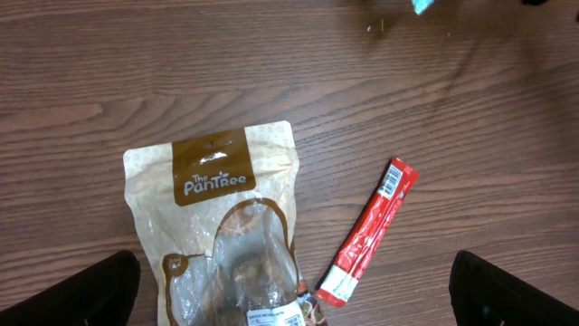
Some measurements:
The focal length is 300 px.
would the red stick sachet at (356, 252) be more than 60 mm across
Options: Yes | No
No
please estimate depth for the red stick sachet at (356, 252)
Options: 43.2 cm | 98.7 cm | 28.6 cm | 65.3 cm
28.6 cm
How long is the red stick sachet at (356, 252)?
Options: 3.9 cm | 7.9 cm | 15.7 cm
15.7 cm
